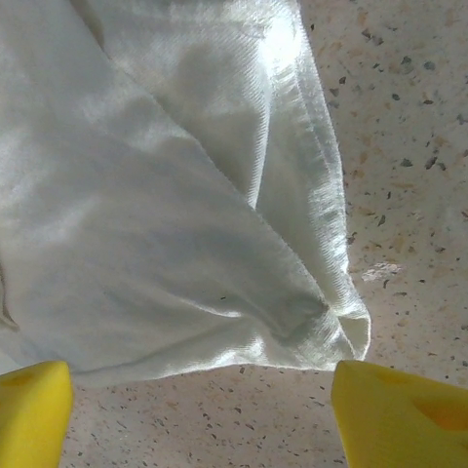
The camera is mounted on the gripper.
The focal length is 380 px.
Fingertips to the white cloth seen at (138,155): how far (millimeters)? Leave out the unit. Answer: 69
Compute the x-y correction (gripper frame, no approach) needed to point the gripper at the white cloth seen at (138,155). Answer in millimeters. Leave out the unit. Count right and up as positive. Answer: -19, 42
